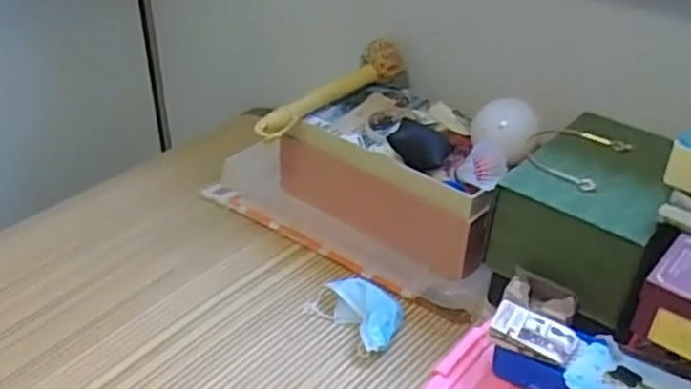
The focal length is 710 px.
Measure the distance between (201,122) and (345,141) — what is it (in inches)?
25.94

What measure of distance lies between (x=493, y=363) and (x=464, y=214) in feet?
0.867

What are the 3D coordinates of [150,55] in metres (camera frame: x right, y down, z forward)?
(-0.453, -0.323, 1.649)

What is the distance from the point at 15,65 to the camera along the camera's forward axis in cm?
149.1

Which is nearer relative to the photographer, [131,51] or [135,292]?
[135,292]

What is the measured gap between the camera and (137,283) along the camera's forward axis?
40.72 inches

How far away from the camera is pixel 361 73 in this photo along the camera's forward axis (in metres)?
1.154

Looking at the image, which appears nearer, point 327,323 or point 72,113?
point 327,323

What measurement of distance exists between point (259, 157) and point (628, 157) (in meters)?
0.577

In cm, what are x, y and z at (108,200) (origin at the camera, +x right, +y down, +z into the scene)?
(-41.1, 1.1, 122.9)

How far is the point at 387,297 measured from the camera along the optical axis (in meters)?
0.955

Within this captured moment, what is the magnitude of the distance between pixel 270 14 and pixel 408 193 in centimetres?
62.8

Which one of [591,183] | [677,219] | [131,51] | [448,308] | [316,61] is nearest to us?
[677,219]

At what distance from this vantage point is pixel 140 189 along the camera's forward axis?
125.3cm

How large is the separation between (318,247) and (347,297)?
0.139m

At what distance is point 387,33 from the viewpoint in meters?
1.452

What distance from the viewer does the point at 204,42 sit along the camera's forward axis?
5.025 ft

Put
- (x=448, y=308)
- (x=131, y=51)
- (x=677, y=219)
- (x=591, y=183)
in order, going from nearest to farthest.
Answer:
(x=677, y=219), (x=591, y=183), (x=448, y=308), (x=131, y=51)

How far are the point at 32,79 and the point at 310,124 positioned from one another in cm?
77.2

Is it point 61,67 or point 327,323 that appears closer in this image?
point 327,323

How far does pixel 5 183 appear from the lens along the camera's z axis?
4.972 feet

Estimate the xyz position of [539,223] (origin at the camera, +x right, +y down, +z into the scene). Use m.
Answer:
(0.234, 0.035, 0.857)

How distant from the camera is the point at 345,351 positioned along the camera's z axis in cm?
91.6
